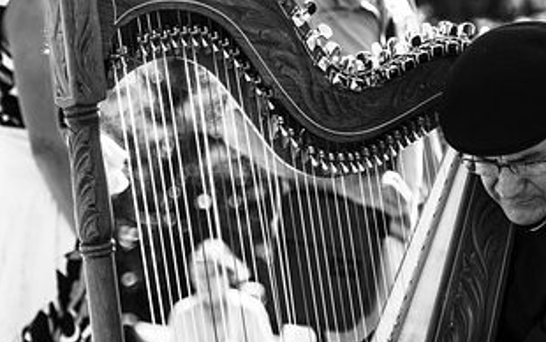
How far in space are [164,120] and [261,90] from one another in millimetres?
210

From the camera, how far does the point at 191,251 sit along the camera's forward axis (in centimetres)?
184

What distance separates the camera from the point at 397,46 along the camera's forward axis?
7.38 ft

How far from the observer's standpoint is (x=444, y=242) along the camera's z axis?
2.24m

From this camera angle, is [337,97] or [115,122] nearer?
[115,122]

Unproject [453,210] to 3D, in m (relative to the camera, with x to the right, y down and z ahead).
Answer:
(0.30, 0.07, 2.27)

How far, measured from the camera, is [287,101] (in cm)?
194

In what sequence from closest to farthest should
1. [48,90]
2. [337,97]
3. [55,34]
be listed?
[55,34] < [337,97] < [48,90]

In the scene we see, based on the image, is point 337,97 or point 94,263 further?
point 337,97

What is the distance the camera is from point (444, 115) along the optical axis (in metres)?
1.87

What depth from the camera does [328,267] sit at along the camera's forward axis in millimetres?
2242

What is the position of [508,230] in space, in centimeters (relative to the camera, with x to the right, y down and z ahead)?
(36, 9, 206)

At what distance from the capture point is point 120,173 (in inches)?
80.3

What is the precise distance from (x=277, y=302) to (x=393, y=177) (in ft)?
1.19

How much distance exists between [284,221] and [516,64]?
0.49 meters

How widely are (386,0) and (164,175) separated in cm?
176

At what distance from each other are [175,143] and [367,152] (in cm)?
49

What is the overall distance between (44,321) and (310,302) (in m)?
0.65

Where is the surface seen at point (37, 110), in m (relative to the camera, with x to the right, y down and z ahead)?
(-0.43, -0.11, 2.49)

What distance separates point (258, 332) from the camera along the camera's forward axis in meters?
2.19

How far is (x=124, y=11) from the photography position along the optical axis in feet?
5.32

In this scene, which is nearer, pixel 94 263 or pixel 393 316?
pixel 94 263

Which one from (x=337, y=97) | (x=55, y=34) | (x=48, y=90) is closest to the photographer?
(x=55, y=34)
